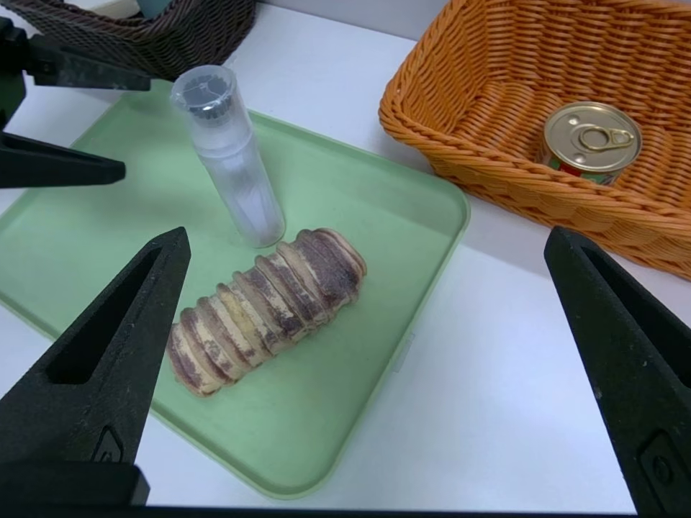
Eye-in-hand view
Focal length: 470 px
Give me the depth of the bottle at 227,155.
About 286 mm.
Does the camera see the roll at 265,310 at a greater distance than the spot at pixel 62,439?
Yes.
How far away from the viewer does the spot at pixel 379,319 sit?
About 344 mm.
